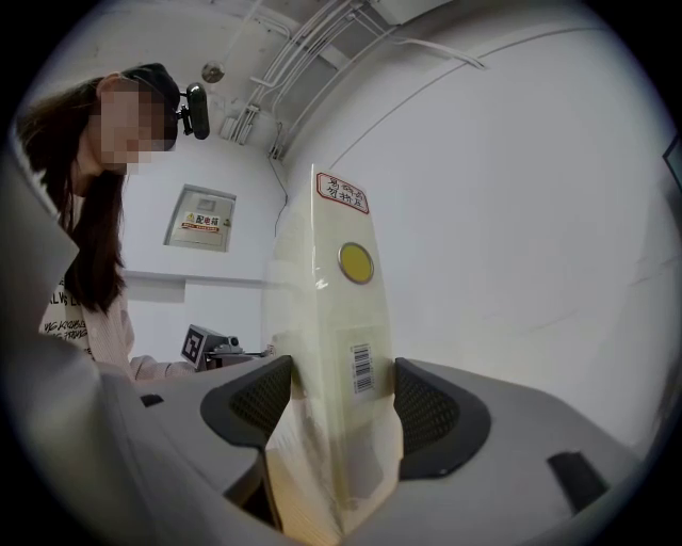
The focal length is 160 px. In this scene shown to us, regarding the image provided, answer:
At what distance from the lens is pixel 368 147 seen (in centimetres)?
71.3

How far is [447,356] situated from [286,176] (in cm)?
182.5

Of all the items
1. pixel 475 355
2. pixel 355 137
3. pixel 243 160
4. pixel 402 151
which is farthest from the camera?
pixel 243 160

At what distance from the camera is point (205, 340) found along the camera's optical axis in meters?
0.210

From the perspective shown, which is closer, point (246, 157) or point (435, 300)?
point (435, 300)

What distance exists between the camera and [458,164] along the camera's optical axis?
42.3 cm

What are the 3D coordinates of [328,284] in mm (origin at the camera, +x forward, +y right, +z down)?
(90, -8, 5)

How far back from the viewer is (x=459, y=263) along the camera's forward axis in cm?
43.7

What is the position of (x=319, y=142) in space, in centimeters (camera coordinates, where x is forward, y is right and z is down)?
(103.9, -18.8, -104.1)

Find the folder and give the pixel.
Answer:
[336, 319]

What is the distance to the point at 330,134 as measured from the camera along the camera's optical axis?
945 millimetres

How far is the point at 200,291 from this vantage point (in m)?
0.765

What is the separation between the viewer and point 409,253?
1.846ft

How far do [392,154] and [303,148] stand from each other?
102.6 cm

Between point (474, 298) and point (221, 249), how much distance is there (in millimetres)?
1327

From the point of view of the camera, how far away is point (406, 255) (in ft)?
1.873

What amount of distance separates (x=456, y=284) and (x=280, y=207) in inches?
54.70

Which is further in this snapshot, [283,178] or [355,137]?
[283,178]
